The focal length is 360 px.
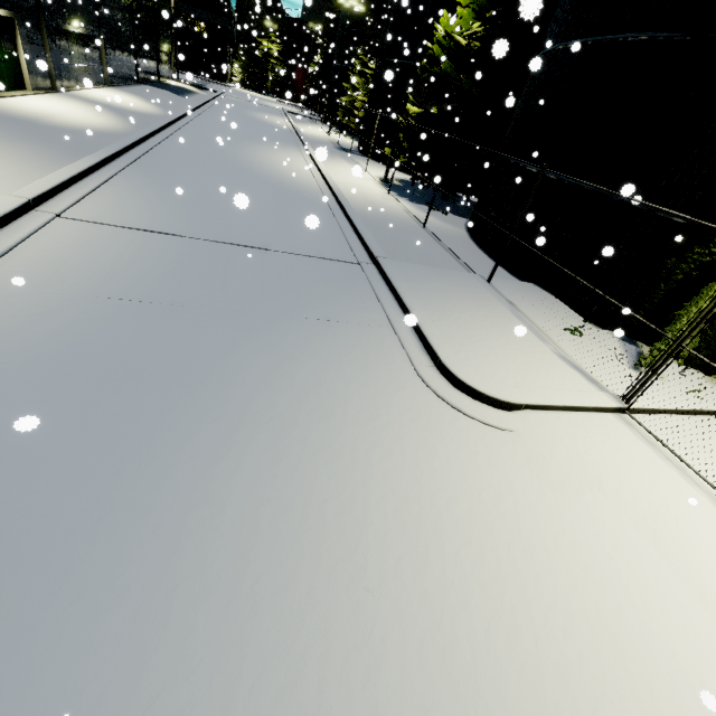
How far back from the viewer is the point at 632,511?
4.59m

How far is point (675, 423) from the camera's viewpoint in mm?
6562

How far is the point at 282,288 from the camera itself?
23.8ft

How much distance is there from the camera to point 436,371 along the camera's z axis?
19.8 ft

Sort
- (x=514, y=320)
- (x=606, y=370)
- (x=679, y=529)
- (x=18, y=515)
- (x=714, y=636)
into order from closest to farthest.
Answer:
(x=18, y=515) → (x=714, y=636) → (x=679, y=529) → (x=606, y=370) → (x=514, y=320)

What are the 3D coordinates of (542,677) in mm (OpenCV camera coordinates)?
(1504, 2610, 2926)

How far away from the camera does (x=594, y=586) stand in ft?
12.1

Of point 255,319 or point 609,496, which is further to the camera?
point 255,319

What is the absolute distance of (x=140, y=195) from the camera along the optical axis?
952cm

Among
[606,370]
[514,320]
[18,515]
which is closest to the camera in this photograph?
[18,515]

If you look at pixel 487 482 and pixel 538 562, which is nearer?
pixel 538 562

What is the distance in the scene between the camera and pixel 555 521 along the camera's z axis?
4215 millimetres

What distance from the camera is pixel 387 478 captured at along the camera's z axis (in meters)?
4.12

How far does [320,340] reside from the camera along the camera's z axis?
607 centimetres

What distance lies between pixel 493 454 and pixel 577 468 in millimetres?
1212

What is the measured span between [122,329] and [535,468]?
6029 millimetres

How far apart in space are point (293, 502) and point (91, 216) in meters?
8.01

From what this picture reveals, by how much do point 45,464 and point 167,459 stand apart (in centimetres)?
100

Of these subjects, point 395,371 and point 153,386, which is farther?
point 395,371

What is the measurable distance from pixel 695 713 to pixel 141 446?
5485 millimetres

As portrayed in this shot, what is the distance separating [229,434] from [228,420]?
223mm

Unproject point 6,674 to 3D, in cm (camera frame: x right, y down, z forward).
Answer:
(-219, 197, 223)

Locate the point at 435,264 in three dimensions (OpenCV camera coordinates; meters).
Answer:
(2.33, -2.80, 10.73)
